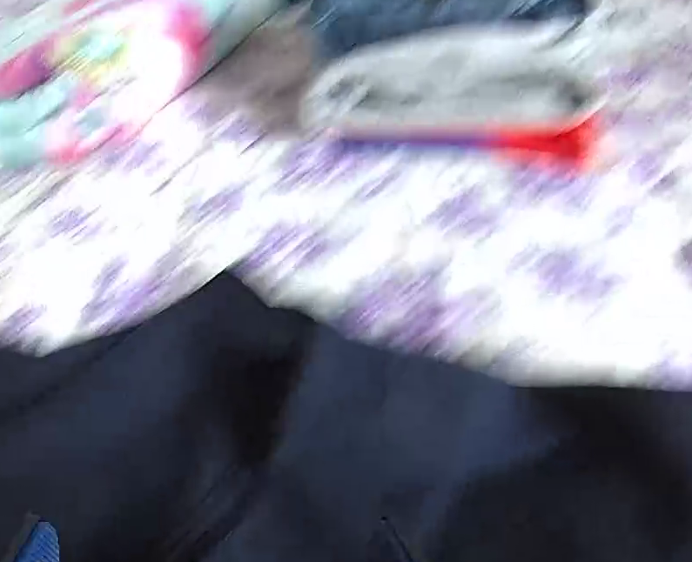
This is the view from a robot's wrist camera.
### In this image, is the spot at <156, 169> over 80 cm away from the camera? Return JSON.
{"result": false}

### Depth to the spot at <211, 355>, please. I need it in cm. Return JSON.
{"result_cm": 24.3}

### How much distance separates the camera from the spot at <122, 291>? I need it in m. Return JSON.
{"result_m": 0.297}

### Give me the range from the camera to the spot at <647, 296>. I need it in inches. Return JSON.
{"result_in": 10.3}

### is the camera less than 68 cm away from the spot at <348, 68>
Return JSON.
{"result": true}

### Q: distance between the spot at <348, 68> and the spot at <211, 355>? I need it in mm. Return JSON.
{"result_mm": 235}

